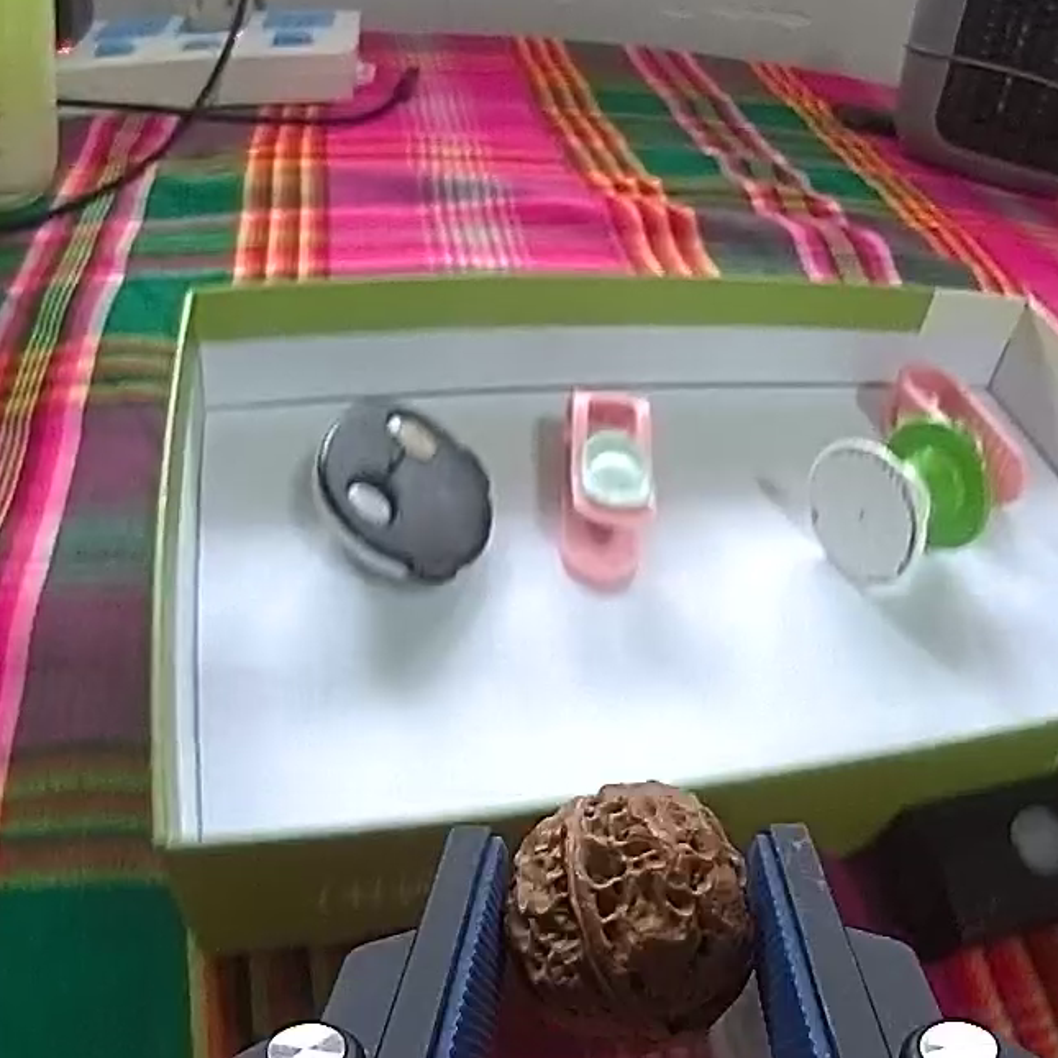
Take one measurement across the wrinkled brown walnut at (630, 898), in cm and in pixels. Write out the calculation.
Real size ≈ 2.7 cm
Edge pixels: (620, 1024), (640, 782)
Size in pixels = √((640 - 620)² + (1024 - 782)²) = 243 px
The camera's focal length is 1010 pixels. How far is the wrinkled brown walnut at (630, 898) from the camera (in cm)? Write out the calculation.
Depth = focal length × real size / size in pixels = 1010 × 2.7 / 243 = 11.2 cm
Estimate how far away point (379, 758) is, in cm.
17.8
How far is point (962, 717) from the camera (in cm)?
21.0
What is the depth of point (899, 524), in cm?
21.5
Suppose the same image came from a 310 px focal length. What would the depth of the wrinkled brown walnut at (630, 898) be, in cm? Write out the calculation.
Depth = focal length × real size / size in pixels = 310 × 2.7 / 243 = 3.4 cm
